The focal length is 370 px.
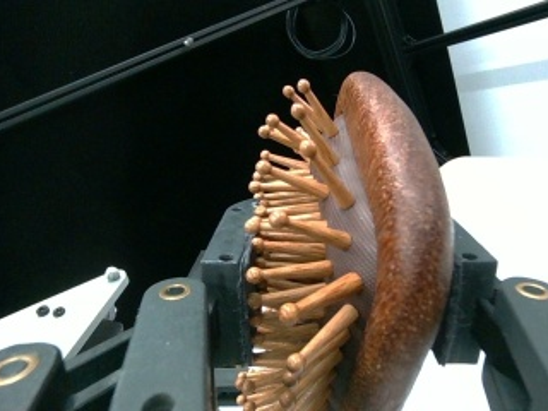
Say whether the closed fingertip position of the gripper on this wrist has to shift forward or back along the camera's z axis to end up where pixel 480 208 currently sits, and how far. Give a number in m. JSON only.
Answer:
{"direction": "forward", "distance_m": 0.305}

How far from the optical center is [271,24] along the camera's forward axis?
1318 millimetres

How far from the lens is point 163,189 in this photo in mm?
1253

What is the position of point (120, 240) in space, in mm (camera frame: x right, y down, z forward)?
(-489, 113, 1229)

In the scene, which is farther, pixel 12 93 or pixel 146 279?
pixel 146 279

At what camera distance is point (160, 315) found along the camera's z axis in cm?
6.9

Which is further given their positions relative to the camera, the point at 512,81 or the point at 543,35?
the point at 512,81

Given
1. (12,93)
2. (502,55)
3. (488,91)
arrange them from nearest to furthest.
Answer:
(12,93)
(502,55)
(488,91)

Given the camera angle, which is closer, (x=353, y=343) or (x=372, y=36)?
(x=353, y=343)

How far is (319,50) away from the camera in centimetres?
141.3

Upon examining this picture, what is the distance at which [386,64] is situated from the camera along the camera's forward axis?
4.615 feet

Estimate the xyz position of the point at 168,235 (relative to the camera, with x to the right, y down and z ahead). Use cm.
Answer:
(-35.3, 10.2, 128.6)

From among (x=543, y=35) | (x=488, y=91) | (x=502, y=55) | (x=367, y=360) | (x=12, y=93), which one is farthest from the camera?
(x=488, y=91)

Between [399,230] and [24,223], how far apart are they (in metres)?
1.294

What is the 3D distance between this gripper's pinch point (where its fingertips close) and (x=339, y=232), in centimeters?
2.4

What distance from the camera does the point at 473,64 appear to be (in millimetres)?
1431

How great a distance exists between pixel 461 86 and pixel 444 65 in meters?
0.255

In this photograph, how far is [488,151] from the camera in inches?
61.19

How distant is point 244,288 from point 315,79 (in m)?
1.440

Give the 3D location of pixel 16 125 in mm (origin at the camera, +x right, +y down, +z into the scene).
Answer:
(-696, -216, 1054)

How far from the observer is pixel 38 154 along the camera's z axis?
1.095 metres

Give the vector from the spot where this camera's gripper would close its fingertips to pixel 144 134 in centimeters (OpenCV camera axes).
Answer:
(-41.9, -22.9, 108.4)

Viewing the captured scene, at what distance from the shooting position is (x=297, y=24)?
1368 millimetres

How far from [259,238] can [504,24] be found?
48.84 inches

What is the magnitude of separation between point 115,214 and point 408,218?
125.5 centimetres

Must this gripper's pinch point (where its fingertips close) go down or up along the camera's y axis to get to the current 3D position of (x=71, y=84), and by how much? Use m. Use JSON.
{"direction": "up", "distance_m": 0.343}

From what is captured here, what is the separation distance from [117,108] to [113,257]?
46.7 cm
